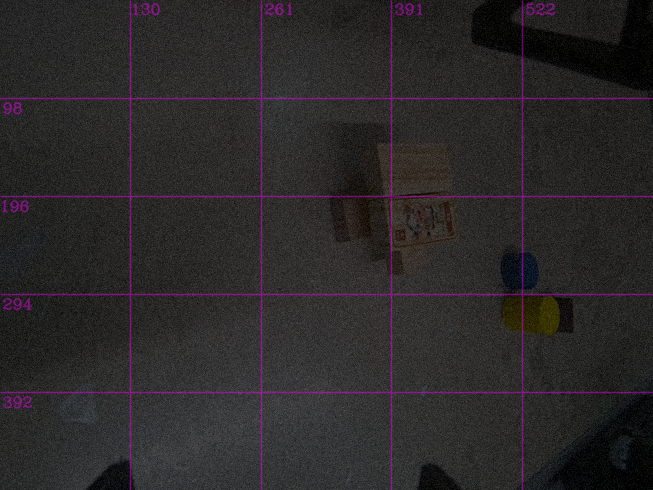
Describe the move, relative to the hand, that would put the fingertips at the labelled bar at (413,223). right 8.5 cm; up 0.3 cm; forward 13.3 cm
